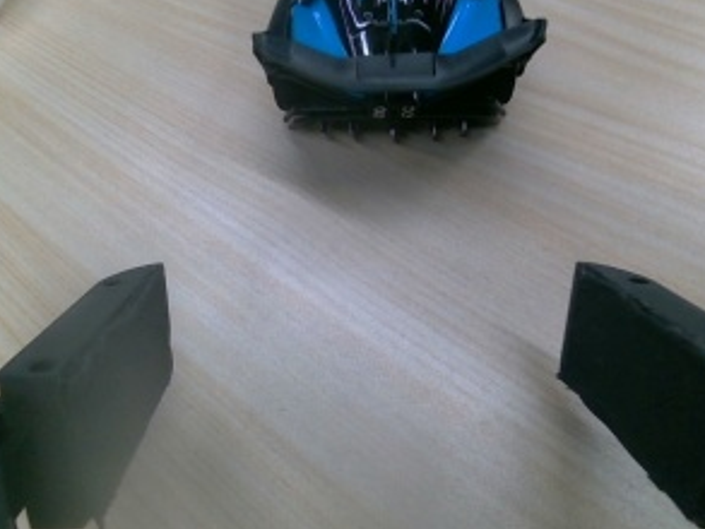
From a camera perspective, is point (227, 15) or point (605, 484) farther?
point (227, 15)

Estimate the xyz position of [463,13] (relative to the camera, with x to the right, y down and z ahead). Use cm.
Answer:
(2.7, -6.2, 12.9)

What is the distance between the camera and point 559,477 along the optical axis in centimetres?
10.5

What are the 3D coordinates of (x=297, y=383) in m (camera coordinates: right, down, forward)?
(-0.013, 0.027, 0.117)

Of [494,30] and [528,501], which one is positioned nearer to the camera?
[528,501]

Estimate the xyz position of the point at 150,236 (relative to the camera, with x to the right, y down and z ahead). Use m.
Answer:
(-0.055, -0.007, 0.138)

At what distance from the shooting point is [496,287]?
12.5 centimetres

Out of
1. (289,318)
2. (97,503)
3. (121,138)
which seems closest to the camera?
(97,503)

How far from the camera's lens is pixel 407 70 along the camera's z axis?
0.386 feet

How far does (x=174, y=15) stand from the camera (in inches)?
7.28

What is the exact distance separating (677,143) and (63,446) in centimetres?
15.5

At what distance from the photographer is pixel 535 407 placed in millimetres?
112

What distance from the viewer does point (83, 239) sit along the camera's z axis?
139 mm

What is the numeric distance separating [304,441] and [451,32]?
0.101 metres

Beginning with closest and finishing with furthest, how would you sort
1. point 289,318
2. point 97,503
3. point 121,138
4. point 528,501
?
point 97,503, point 528,501, point 289,318, point 121,138

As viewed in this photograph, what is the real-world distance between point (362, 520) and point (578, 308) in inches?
2.26

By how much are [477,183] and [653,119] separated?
0.174 feet

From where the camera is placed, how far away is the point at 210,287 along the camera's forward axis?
0.129 meters

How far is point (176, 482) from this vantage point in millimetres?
108

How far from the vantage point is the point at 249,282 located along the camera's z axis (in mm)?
129

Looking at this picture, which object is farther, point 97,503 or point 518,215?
point 518,215

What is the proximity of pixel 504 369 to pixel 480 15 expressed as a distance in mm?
84
